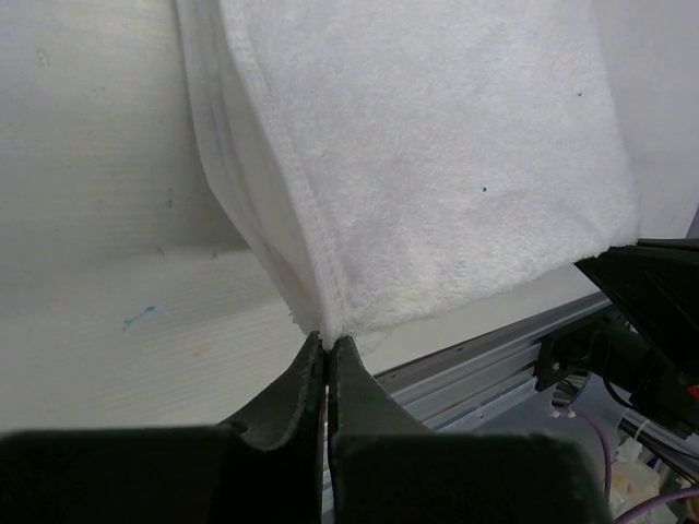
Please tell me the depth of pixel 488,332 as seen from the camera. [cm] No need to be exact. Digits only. 37
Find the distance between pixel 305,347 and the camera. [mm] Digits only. 126
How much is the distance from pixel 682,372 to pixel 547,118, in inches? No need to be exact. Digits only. 6
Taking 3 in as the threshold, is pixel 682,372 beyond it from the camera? yes
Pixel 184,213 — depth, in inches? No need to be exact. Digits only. 7
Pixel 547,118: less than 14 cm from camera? no
